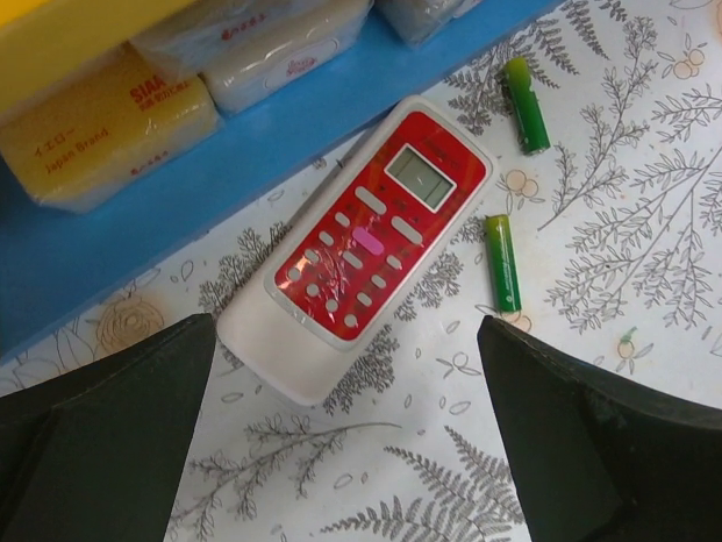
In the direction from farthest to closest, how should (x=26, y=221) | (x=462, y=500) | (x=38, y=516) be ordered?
(x=462, y=500)
(x=26, y=221)
(x=38, y=516)

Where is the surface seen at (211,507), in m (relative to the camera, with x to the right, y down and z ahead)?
(-0.062, 0.098, 0.187)

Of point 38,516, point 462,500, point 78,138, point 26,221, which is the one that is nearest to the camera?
point 38,516

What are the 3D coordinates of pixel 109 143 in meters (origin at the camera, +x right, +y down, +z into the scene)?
(-0.086, -0.043, 0.153)

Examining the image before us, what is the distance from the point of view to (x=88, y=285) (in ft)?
0.57

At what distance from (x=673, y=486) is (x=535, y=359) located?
4.6 centimetres

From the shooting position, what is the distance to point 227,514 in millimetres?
187

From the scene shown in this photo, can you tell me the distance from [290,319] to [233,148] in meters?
0.07

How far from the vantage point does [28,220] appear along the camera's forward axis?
0.573 ft

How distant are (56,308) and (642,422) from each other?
0.19 metres

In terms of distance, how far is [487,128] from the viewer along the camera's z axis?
0.21 metres

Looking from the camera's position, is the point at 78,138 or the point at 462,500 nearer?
the point at 78,138

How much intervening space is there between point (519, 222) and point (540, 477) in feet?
0.43

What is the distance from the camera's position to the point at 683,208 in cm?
22.1

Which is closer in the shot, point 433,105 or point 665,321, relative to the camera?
point 433,105

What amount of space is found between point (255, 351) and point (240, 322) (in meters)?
0.01

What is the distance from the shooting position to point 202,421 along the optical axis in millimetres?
188

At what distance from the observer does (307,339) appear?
7.07 inches

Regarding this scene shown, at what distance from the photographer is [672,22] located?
227mm

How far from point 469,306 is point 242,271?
0.331 feet

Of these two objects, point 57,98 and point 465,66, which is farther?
point 465,66

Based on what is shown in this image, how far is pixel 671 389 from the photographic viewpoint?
21.5 centimetres

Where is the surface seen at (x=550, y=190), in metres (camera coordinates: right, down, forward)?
(0.088, -0.038, 0.213)
